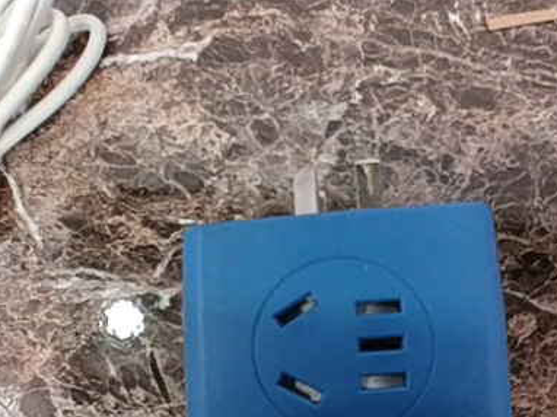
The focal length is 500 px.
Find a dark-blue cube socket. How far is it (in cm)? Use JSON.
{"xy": [347, 357], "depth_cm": 8.4}
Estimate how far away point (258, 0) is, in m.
0.169
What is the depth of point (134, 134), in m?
0.165
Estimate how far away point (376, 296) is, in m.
0.085
